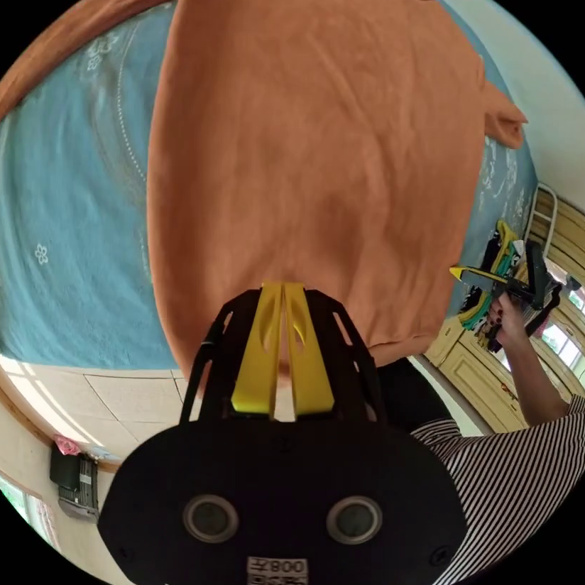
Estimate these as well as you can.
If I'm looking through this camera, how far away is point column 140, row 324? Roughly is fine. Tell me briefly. The z-distance from the camera to point column 140, row 324 is 23 cm.
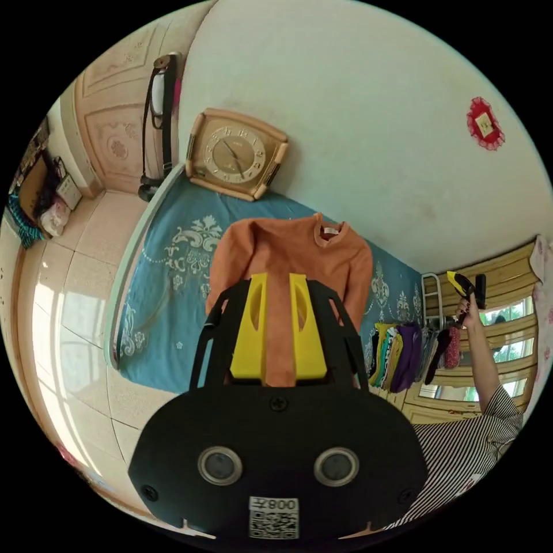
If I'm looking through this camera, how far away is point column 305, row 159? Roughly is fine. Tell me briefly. The z-distance from the camera to point column 305, row 159 is 68 cm.
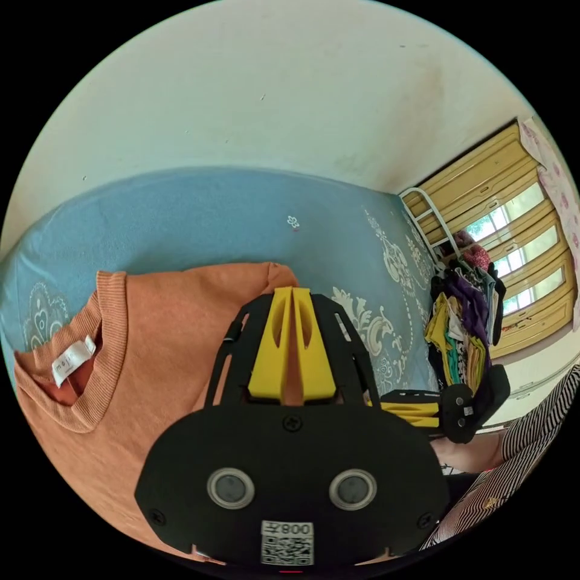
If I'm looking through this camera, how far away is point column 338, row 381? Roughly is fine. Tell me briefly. The z-distance from the camera to point column 338, row 381 is 6 cm.
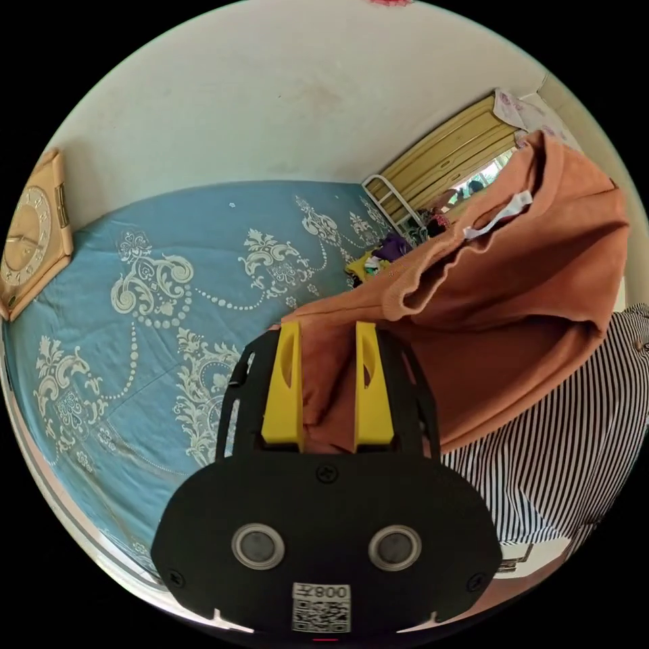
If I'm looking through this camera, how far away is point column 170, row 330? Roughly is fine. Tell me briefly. The z-distance from the camera to point column 170, row 330 is 44 cm.
